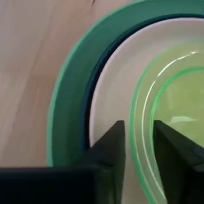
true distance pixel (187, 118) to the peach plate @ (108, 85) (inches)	2.8
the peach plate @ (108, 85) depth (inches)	5.0
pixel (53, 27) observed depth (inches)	7.8
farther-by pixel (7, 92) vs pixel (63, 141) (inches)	2.2
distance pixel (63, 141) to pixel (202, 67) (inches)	5.1
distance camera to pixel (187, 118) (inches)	5.7
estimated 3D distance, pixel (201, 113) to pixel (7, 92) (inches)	6.4
